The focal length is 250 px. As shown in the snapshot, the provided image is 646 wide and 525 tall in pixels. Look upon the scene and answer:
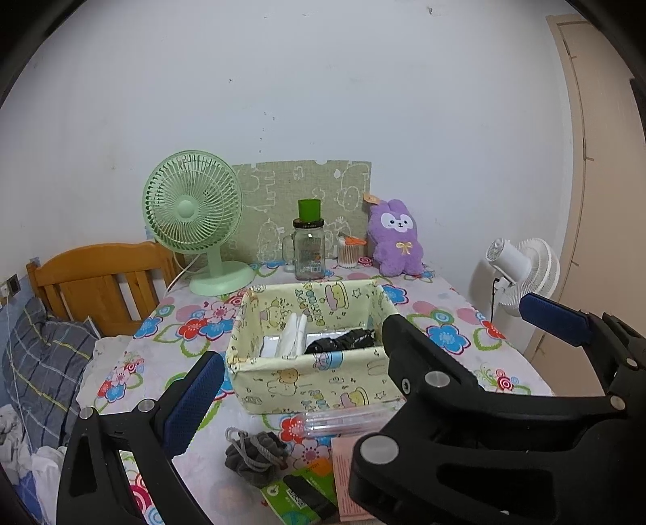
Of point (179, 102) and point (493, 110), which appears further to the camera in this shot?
point (493, 110)

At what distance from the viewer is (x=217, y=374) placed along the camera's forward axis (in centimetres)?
10.2

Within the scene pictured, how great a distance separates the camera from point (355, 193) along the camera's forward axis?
2.185 feet

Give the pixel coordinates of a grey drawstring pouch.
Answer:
[254,451]

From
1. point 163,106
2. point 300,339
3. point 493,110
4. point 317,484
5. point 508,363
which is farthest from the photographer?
point 493,110

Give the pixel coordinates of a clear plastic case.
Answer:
(343, 419)

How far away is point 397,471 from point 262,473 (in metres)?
0.21

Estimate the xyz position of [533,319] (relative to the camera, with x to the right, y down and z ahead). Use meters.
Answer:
(0.133, 0.024, 0.116)

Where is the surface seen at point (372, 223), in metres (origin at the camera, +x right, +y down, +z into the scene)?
(0.124, -0.155, 0.642)

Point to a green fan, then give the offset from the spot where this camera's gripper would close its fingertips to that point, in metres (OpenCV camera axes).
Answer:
[194,213], offset (-0.247, -0.165, 0.279)

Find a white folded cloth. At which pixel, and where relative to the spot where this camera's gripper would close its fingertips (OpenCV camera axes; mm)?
(292, 334), offset (-39, 26, 157)

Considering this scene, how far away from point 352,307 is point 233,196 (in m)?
0.30

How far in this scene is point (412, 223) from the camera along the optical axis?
63.6cm

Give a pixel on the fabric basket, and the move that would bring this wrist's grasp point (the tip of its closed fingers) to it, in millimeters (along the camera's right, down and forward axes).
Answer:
(315,378), offset (-11, 62, 108)

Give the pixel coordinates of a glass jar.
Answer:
(309,250)

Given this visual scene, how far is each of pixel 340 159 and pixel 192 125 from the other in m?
0.43

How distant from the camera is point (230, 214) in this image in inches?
17.79

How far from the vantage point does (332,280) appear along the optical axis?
60.1cm

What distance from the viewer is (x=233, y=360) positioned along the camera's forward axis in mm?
218

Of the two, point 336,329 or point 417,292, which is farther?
point 417,292

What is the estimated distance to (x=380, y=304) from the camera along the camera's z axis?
33.9 cm

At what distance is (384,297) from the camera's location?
1.080 feet

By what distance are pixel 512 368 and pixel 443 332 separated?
145mm
